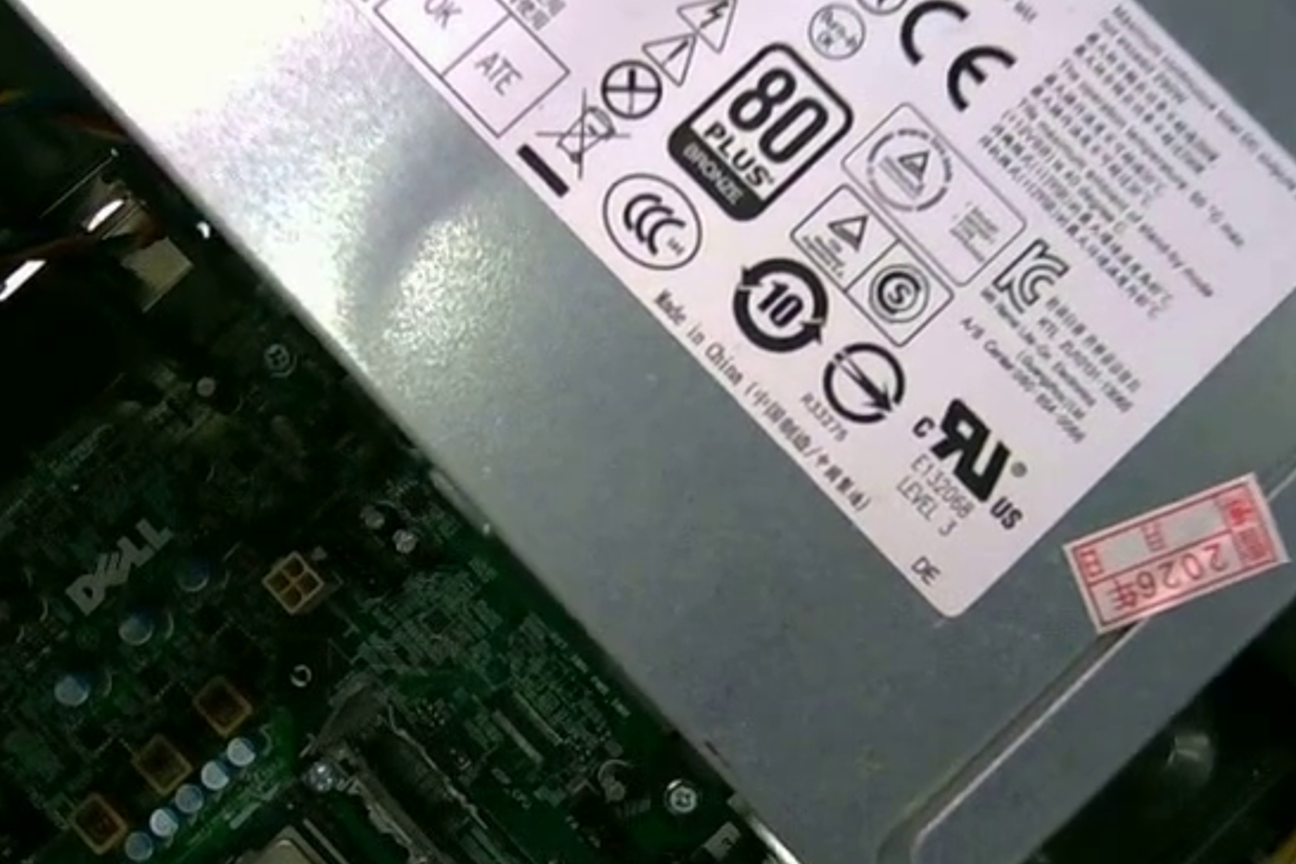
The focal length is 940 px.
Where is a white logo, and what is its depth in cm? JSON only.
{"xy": [115, 566], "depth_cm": 20.9}
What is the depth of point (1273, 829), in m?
0.208
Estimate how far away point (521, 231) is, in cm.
6.9
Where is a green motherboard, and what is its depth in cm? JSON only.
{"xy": [245, 751], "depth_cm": 19.8}
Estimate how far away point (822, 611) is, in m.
0.068
